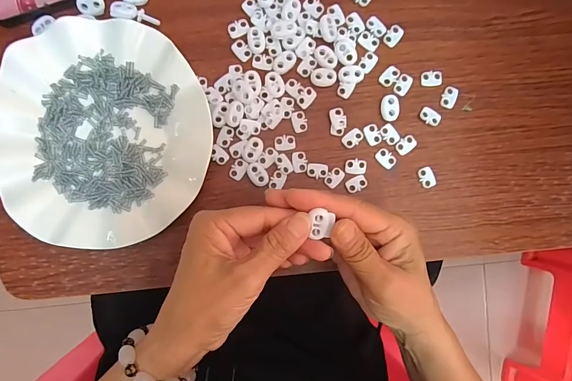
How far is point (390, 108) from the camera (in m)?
0.320
